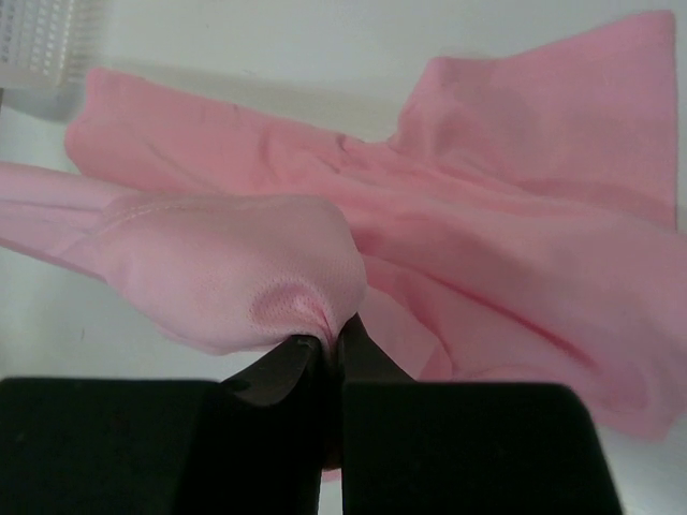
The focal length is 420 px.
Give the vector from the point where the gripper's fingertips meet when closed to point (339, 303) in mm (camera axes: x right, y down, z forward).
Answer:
(2, -5, -28)

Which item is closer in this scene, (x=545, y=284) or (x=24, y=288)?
(x=545, y=284)

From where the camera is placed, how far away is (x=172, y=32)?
40.4cm

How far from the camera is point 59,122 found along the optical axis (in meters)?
0.509

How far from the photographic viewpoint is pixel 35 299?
53.4cm

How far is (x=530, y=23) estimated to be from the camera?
0.243 m

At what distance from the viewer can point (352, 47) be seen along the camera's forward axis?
302mm

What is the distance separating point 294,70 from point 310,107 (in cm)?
3.6

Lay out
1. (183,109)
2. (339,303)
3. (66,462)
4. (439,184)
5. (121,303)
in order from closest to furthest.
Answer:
1. (66,462)
2. (339,303)
3. (439,184)
4. (183,109)
5. (121,303)

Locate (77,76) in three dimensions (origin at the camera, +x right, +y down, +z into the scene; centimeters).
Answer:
(-32.3, -20.9, 48.8)

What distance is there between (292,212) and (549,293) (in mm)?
150

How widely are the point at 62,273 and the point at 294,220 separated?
481mm

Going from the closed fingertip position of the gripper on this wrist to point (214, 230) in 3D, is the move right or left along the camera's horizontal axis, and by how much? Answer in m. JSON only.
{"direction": "left", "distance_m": 0.043}

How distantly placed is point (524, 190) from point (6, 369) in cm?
69.1

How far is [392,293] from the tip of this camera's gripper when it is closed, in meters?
0.115

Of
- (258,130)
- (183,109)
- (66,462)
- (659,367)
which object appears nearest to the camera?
(66,462)

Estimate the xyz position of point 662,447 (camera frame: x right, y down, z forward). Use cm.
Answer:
(15.5, 9.7, 20.9)

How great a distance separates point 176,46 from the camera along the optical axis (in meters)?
0.400

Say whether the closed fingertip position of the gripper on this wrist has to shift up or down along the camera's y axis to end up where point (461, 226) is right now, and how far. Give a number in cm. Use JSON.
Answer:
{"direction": "up", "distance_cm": 3.5}

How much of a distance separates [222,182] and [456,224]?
0.649ft

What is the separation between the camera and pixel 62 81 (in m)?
0.501

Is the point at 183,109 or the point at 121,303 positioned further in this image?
the point at 121,303

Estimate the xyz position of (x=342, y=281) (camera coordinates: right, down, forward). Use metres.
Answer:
(-0.003, 0.008, 0.127)

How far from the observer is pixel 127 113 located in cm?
40.5

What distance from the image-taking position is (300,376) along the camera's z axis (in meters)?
0.081

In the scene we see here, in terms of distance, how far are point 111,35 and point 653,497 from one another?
1.982 ft

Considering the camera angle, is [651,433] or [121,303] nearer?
[651,433]
